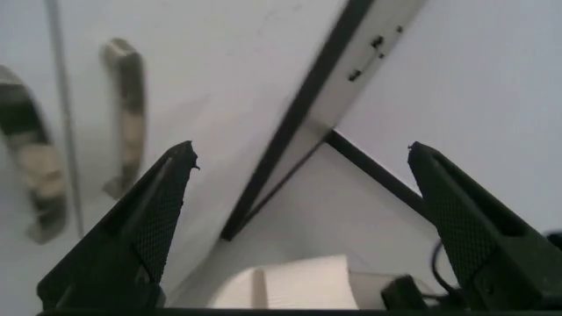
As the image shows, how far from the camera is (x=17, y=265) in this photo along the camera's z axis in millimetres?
224
